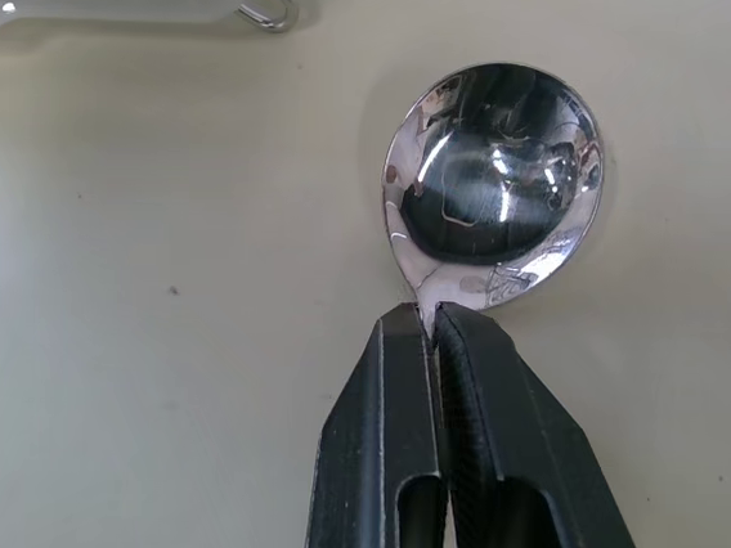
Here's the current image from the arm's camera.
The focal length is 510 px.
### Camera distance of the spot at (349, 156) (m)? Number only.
0.12

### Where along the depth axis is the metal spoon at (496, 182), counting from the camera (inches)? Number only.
4

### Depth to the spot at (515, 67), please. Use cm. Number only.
10

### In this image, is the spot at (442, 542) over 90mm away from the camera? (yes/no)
No.

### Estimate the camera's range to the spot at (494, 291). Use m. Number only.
0.10

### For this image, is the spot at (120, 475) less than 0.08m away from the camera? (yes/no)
No.

